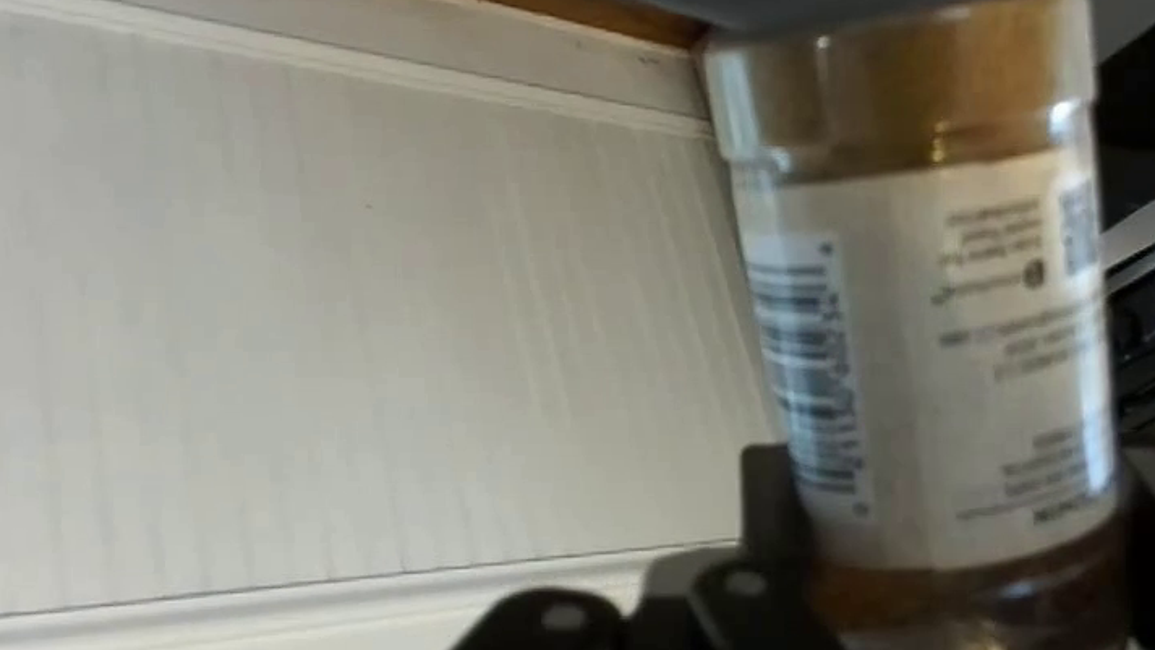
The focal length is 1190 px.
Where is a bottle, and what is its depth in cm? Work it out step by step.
Position in the image: (933, 331)
Edge pixels: (783, 427), (1111, 376)
Span in pixels = √((1111 - 783)² + (427 - 376)²) = 332 px
Actual span ≈ 3.9 cm
Distance = focal length · actual span / span in pixels = 1190 · 3.9 / 332 = 14.0 cm
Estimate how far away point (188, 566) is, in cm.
122.0
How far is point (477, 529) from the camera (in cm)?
145.2
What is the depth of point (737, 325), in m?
1.880
